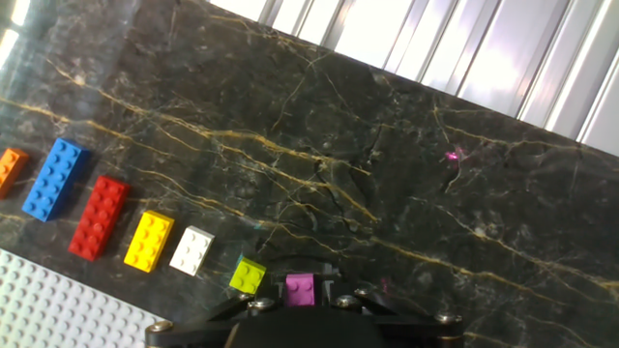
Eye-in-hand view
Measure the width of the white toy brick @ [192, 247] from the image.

1.6 centimetres.

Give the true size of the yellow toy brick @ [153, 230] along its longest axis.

3.4 centimetres.

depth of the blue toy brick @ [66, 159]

25.3 centimetres.

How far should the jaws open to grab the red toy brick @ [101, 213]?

1.8 centimetres.

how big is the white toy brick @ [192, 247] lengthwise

2.6 centimetres.

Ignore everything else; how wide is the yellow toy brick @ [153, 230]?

1.7 centimetres.

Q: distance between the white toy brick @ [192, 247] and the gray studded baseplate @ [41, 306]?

10.1 centimetres.

